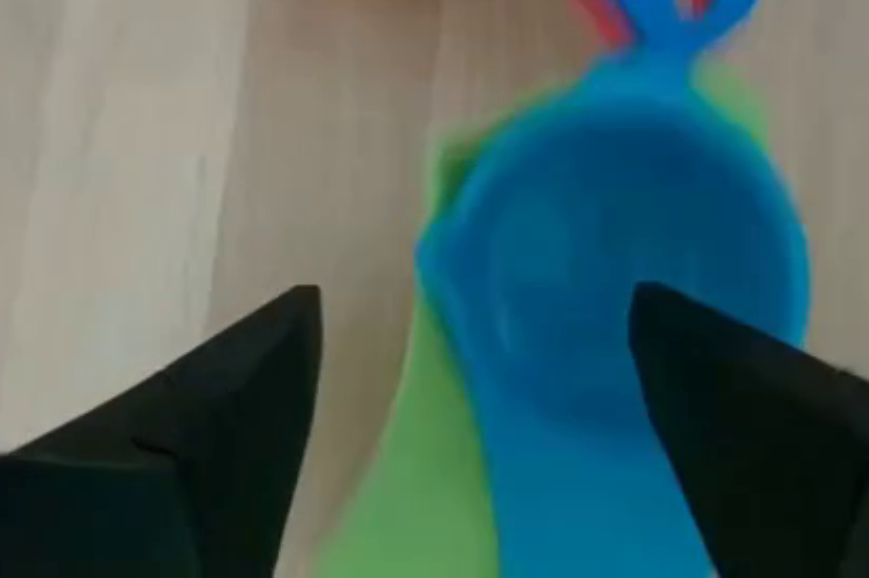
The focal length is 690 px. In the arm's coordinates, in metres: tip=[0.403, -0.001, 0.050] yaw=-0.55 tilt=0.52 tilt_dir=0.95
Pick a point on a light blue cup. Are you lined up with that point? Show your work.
Light blue cup: pixel (621, 195)
Where the gripper would land: (474, 323)
Error right in the image ≈ 0.029 m
Error up in the image ≈ 0.025 m
Image right, in the arm's axes = (cos(yaw), sin(yaw)) = (cos(-0.55), sin(-0.55)) = (0.853, -0.523)
Image up, in the arm's axes = (-sin(yaw), cos(yaw)) = (0.523, 0.853)
Move = error right · image right + error up · image up = 0.029 · (0.853, -0.523) + 0.025 · (0.523, 0.853) = (0.038, 0.006) m
New position = tip + move = (0.403, -0.001) + (0.038, 0.006) = (0.441, 0.005) m
Distance to move = √(0.038² + 0.006²) = 0.038 m
Lined up (within 0.02 m)? 0.038 ≥ 0.02, so no
